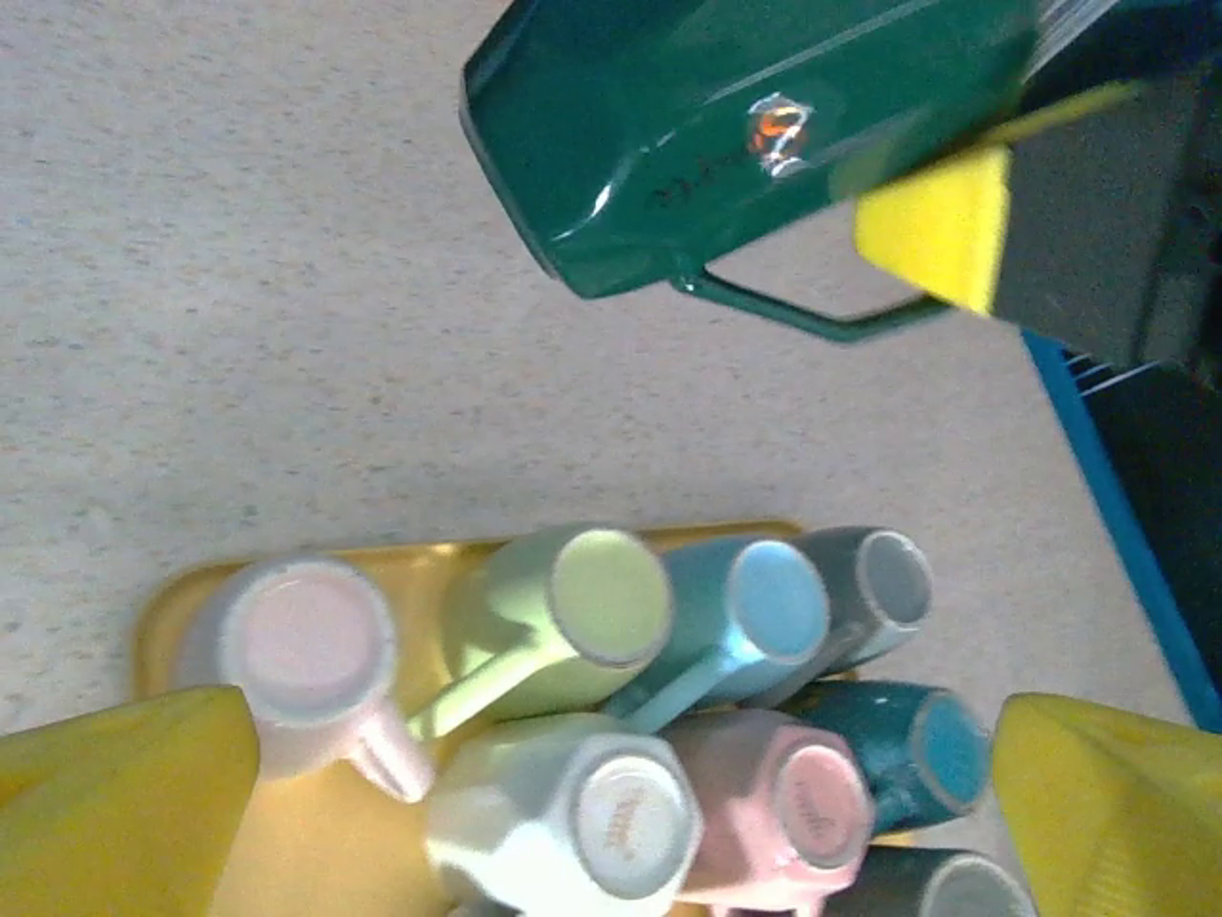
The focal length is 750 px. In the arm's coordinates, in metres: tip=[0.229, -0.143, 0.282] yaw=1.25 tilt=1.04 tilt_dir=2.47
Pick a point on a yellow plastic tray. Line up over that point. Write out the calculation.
Yellow plastic tray: at (325, 849)
Spot straight below the gripper: (295, 800)
Gap right in the image ≈ 0.015 m
Gap up in the image ≈ -0.018 m
Image right, in the arm's axes = (cos(yaw), sin(yaw)) = (cos(1.25), sin(1.25)) = (0.315, 0.949)
Image up, in the arm's axes = (-sin(yaw), cos(yaw)) = (-0.949, 0.315)
Move = gap right × image right + gap up × image up = 0.015 × (0.315, 0.949) + (-0.018) × (-0.949, 0.315) = (0.022, 0.009) m
New position = tip + move = (0.229, -0.143) + (0.022, 0.009) = (0.251, -0.134) m
Length of the move = √(0.022² + 0.009²) = 0.024 m
Lined up before moving (within 0.02 m)? 0.024 ≥ 0.02, so no
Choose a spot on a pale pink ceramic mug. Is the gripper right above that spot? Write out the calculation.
Pale pink ceramic mug: at (778, 784)
Spot straight below the gripper: (295, 800)
Gap right in the image ≈ 0.157 m
Gap up in the image ≈ 0.007 m
Image right, in the arm's axes = (cos(yaw), sin(yaw)) = (cos(1.25), sin(1.25)) = (0.315, 0.949)
Image up, in the arm's axes = (-sin(yaw), cos(yaw)) = (-0.949, 0.315)
Move = gap right × image right + gap up × image up = 0.157 × (0.315, 0.949) + 0.007 × (-0.949, 0.315) = (0.043, 0.151) m
New position = tip + move = (0.229, -0.143) + (0.043, 0.151) = (0.272, 0.008) m
Length of the move = √(0.043² + 0.151²) = 0.157 m
Lined up (within 0.02 m)? 0.157 ≥ 0.02, so no
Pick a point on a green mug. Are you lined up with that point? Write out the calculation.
Green mug: at (566, 612)
Spot straight below the gripper: (295, 800)
Gap right in the image ≈ 0.069 m
Gap up in the image ≈ 0.063 m
Image right, in the arm's axes = (cos(yaw), sin(yaw)) = (cos(1.25), sin(1.25)) = (0.315, 0.949)
Image up, in the arm's axes = (-sin(yaw), cos(yaw)) = (-0.949, 0.315)
Move = gap right × image right + gap up × image up = 0.069 × (0.315, 0.949) + 0.063 × (-0.949, 0.315) = (-0.038, 0.085) m
New position = tip + move = (0.229, -0.143) + (-0.038, 0.085) = (0.191, -0.058) m
Length of the move = √((-0.038)² + 0.085²) = 0.093 m
Lined up (within 0.02 m)? 0.093 ≥ 0.02, so no
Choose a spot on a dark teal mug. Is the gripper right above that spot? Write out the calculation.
Dark teal mug: at (919, 744)
Spot straight below the gripper: (295, 800)
Gap right in the image ≈ 0.246 m
Gap up in the image ≈ 0.026 m
Image right, in the arm's axes = (cos(yaw), sin(yaw)) = (cos(1.25), sin(1.25)) = (0.315, 0.949)
Image up, in the arm's axes = (-sin(yaw), cos(yaw)) = (-0.949, 0.315)
Move = gap right × image right + gap up × image up = 0.246 × (0.315, 0.949) + 0.026 × (-0.949, 0.315) = (0.053, 0.242) m
New position = tip + move = (0.229, -0.143) + (0.053, 0.242) = (0.282, 0.099) m
Length of the move = √(0.053² + 0.242²) = 0.248 m
Lined up (within 0.02 m)? 0.248 ≥ 0.02, so no
